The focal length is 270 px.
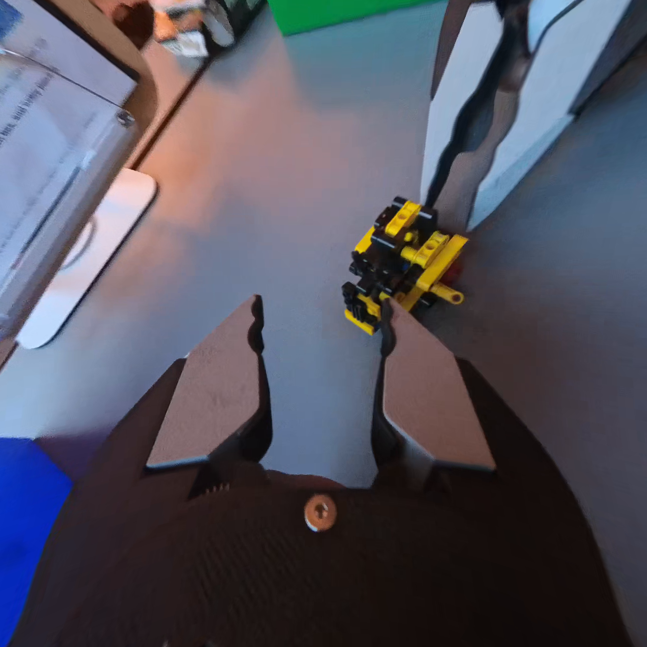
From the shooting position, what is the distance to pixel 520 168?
0.469ft

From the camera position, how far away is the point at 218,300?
0.239 meters

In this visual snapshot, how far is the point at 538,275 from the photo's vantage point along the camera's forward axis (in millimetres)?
173

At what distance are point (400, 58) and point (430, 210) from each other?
23.0cm

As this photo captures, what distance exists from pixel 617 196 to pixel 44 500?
0.432 metres

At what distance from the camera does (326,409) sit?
0.605 ft

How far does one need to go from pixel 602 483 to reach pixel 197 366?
198 millimetres

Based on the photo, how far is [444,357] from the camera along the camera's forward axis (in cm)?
9.1

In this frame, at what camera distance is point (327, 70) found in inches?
11.64

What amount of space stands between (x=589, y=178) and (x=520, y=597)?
24.9cm

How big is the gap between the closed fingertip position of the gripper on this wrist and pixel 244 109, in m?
0.300

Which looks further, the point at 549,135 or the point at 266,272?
the point at 266,272

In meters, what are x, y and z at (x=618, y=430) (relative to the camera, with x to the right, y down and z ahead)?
(0.152, 0.055, 0.140)

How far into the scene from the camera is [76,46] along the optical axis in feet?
0.720

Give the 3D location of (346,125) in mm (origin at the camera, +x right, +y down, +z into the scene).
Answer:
(23, -191, 262)

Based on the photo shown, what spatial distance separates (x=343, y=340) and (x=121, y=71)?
1.002 feet

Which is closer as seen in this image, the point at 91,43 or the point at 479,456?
the point at 479,456

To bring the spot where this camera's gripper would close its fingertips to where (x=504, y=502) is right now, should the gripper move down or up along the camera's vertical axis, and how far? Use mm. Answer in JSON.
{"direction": "down", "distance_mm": 51}

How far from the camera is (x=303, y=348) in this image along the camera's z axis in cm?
20.3

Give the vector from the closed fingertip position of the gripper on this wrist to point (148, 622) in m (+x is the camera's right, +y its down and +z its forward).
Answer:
(-0.025, 0.057, -0.114)

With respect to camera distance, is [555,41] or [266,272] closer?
[555,41]

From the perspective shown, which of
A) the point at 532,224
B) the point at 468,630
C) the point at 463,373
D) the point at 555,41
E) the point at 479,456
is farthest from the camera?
the point at 532,224

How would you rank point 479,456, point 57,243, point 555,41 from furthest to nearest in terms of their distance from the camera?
point 57,243
point 555,41
point 479,456

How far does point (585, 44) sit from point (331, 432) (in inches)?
8.96

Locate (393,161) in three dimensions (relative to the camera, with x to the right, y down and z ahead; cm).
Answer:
(6.0, -14.0, 23.4)

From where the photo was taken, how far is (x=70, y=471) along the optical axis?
8.87 inches

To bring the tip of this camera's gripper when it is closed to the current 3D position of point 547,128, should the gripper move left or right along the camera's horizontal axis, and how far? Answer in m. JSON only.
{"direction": "right", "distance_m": 0.107}
